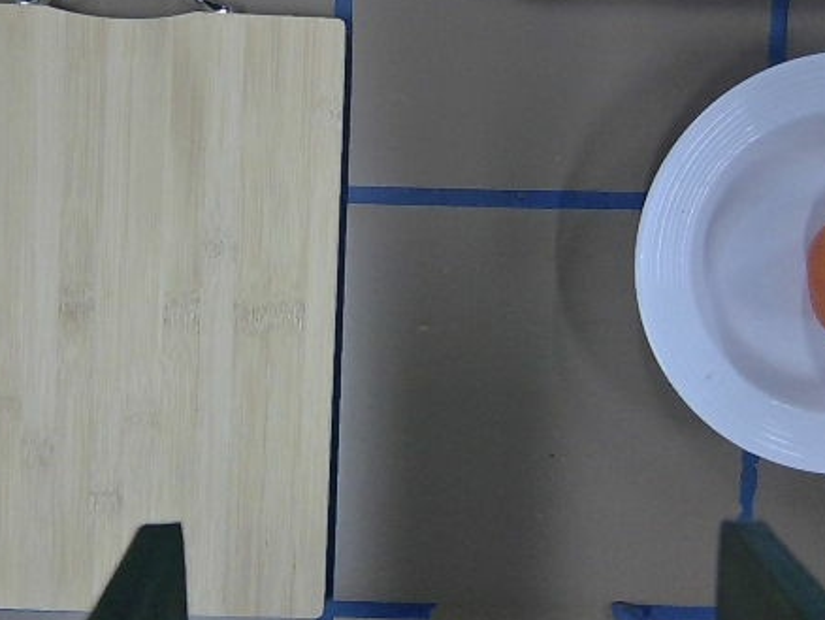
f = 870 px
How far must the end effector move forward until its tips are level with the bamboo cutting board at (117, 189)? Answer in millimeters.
approx. 312 millimeters
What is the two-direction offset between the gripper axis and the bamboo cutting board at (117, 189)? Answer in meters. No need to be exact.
left by 0.15 meters / up by 0.04 meters
